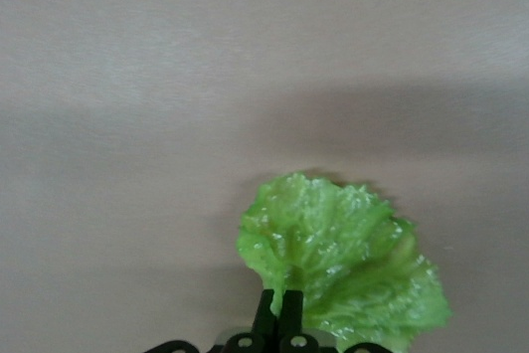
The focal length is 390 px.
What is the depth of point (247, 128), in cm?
16.7
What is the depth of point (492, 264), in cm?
18.1
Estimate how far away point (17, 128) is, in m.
0.168
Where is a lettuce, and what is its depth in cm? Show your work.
Position in the image: (318, 237)
Edges: (249, 209), (445, 321)
Size in the image = sqrt((445 - 249)^2 + (321 - 209)^2) = 226 px
Physical size ≈ 10.1 cm
Distance = focal length * physical size / size in the image = 390 * 10.1 / 226 = 17.4 cm
